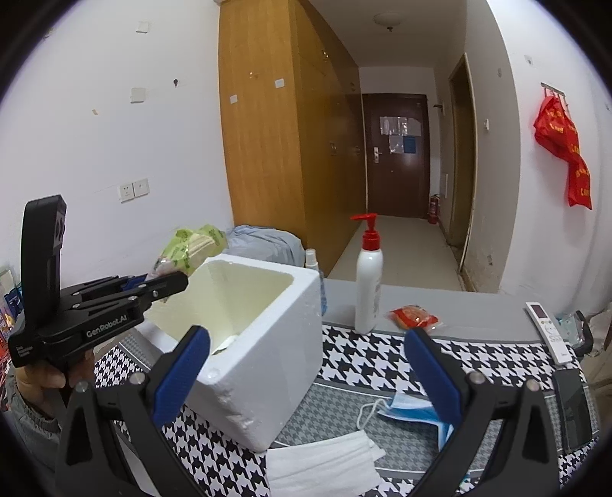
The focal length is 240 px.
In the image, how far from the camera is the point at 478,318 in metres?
0.364

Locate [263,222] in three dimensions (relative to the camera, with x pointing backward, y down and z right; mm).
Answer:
(-1631, -269, -304)

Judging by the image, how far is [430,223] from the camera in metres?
3.234

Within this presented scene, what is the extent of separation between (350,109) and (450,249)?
2.094 meters

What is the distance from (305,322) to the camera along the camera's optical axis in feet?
0.810

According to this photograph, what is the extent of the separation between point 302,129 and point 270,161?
29.4 cm

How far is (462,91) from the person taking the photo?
1.566m

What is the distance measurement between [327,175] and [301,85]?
2.572ft

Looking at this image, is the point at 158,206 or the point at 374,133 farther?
the point at 374,133

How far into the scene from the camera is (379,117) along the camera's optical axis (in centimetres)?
306.4

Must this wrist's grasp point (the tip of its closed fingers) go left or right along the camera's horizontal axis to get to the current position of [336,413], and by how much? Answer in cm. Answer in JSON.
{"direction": "right", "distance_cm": 3.8}

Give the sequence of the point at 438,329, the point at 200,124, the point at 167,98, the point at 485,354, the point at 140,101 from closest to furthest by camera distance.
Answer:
the point at 485,354 < the point at 438,329 < the point at 140,101 < the point at 167,98 < the point at 200,124

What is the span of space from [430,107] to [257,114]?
9.735ft

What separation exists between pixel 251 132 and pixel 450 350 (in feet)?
5.116

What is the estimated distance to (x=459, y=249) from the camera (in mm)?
2269

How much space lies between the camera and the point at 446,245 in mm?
2506

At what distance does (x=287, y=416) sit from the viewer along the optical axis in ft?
0.789

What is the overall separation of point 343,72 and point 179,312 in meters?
2.912

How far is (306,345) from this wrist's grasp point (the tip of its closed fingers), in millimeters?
144

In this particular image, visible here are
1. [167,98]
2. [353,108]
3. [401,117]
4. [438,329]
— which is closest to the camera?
[438,329]

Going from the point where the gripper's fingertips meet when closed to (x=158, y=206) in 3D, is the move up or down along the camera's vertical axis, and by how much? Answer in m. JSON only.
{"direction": "up", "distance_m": 0.336}

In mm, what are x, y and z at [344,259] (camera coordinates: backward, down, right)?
(-2374, -9, 392)

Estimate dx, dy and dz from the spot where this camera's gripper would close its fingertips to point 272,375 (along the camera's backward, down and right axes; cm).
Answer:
(-6.7, 7.0, -3.2)

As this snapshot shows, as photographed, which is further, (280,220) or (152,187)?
(280,220)

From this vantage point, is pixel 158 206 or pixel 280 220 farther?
pixel 280 220

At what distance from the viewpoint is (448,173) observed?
8.089ft

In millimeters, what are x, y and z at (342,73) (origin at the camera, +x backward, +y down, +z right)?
(-1997, -2094, 402)
